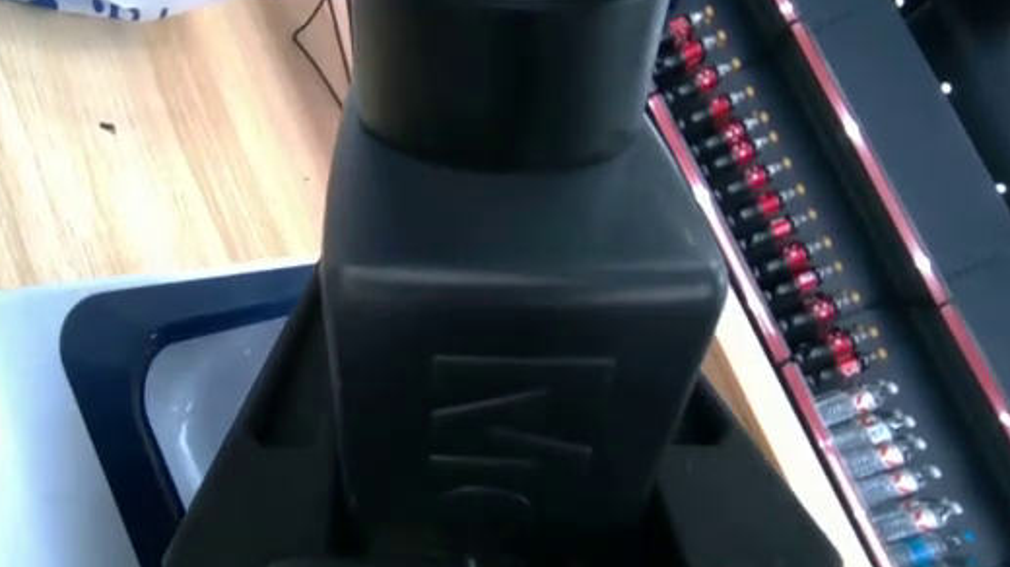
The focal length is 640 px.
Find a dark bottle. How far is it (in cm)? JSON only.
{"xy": [803, 327], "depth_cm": 196.3}
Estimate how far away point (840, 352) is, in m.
1.934
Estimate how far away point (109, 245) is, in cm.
20.5
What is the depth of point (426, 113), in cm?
6.3
